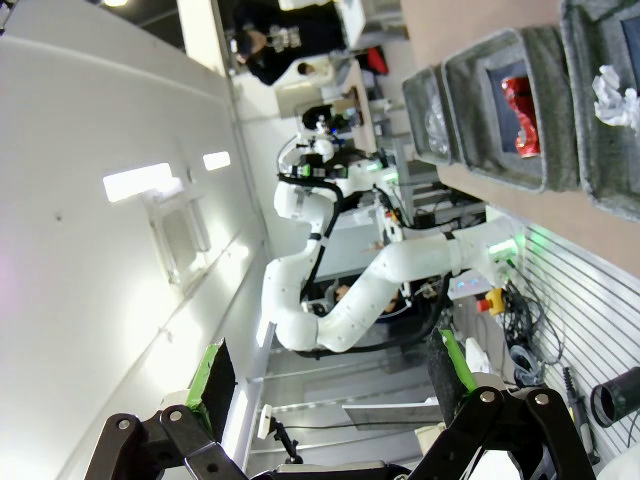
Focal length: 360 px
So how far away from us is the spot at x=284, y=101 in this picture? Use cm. About 561.0 cm
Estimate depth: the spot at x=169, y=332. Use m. About 2.715 m
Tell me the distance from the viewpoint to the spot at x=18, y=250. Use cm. About 141.1 cm
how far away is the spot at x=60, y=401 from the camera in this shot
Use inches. About 55.3 in
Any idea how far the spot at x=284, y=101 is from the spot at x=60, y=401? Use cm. About 531.1 cm
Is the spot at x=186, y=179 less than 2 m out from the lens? No
